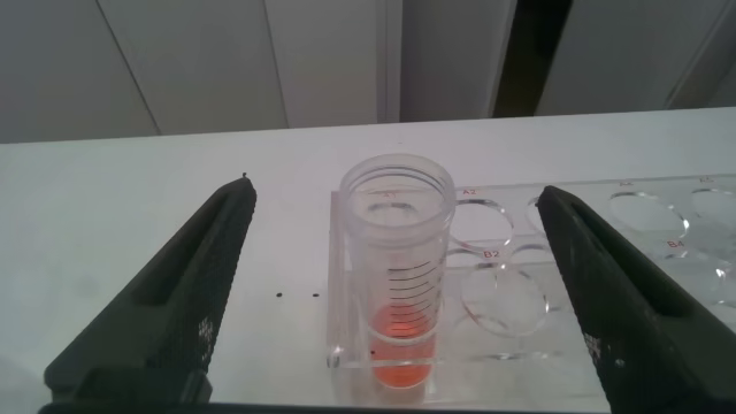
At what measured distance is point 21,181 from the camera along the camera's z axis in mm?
281

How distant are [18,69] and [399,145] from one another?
1.100 meters

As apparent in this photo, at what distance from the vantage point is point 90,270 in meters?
0.221

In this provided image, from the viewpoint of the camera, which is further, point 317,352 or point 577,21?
point 577,21

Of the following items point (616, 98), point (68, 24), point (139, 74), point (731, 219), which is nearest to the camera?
point (731, 219)

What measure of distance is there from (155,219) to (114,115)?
3.401 ft

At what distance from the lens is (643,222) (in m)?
0.163

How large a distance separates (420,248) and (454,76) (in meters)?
0.946

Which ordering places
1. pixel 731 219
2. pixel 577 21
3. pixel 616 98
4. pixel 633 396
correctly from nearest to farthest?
pixel 633 396
pixel 731 219
pixel 577 21
pixel 616 98

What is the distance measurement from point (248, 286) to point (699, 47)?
148.4 centimetres

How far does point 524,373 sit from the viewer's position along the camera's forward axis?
158 millimetres

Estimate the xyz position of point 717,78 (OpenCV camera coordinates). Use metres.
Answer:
(1.290, -0.485, 1.356)

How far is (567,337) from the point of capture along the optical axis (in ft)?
0.440

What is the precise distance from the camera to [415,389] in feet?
0.538

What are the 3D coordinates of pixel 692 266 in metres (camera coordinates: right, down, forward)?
(0.134, 0.023, 0.151)

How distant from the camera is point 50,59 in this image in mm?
920

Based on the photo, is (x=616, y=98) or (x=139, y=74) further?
(x=616, y=98)

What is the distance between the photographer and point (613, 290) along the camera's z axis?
0.084m

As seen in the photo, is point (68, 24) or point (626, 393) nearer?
point (626, 393)

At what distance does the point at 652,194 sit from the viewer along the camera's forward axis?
0.556ft

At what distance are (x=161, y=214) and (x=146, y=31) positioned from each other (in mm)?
926

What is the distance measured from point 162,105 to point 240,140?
3.107ft

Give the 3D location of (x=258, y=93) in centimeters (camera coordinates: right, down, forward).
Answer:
(-30.7, -33.6, 106.6)
